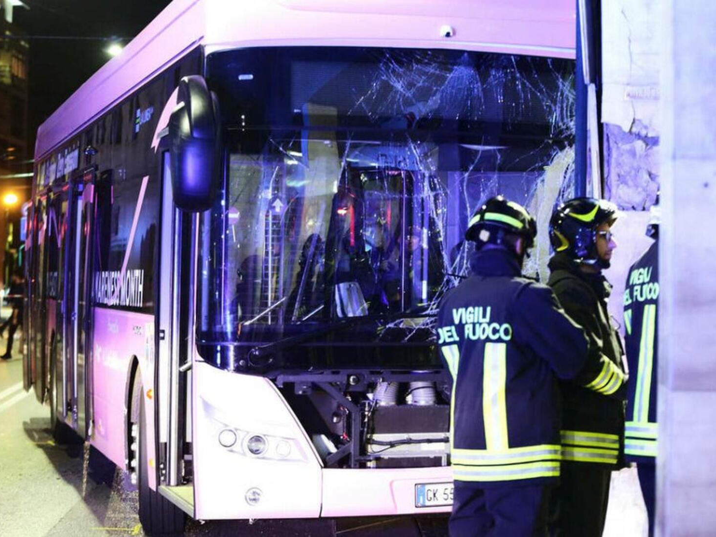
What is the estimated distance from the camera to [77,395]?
9496 millimetres

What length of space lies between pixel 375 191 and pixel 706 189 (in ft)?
8.38

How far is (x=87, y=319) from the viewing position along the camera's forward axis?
29.5 ft

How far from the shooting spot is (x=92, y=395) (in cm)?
886

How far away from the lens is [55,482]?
928 centimetres

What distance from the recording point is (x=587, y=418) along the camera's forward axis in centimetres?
485

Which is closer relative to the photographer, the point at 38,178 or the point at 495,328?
the point at 495,328

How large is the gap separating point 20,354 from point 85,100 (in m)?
15.2

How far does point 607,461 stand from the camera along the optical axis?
4885 millimetres

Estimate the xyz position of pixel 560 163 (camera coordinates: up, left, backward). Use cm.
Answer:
(58, -112, -621)

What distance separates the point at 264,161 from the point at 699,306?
113 inches

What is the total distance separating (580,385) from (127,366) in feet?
12.4

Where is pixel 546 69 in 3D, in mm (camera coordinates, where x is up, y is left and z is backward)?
(1118, -1058, -6287)

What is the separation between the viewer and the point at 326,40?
19.9ft

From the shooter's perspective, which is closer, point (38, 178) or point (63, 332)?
point (63, 332)

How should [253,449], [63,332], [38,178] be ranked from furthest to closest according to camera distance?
1. [38,178]
2. [63,332]
3. [253,449]

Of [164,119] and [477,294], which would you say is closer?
[477,294]

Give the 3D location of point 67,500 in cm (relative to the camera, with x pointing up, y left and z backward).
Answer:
(-177, 221, -854)

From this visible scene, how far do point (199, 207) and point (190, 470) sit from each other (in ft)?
5.29

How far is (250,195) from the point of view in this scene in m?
5.93

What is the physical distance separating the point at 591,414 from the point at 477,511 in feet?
2.55

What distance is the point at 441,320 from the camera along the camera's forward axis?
4523mm

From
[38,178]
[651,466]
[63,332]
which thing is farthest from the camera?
[38,178]
